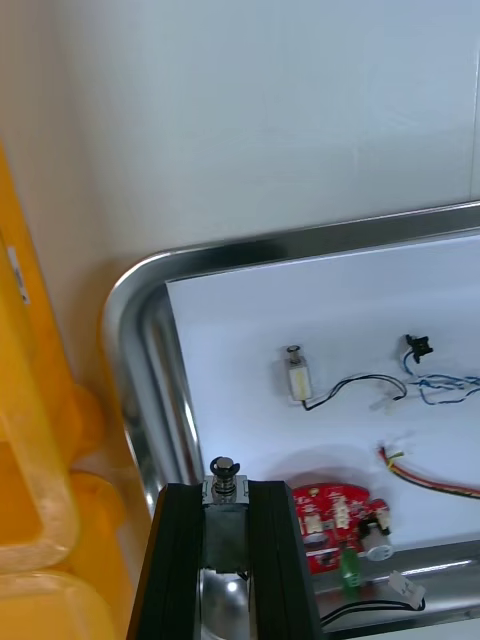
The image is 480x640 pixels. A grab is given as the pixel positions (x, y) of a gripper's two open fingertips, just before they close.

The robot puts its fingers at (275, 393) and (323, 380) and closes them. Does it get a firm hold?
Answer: Yes

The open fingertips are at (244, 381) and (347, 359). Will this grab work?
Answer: Yes

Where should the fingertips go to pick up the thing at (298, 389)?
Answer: [[267, 384], [328, 371]]

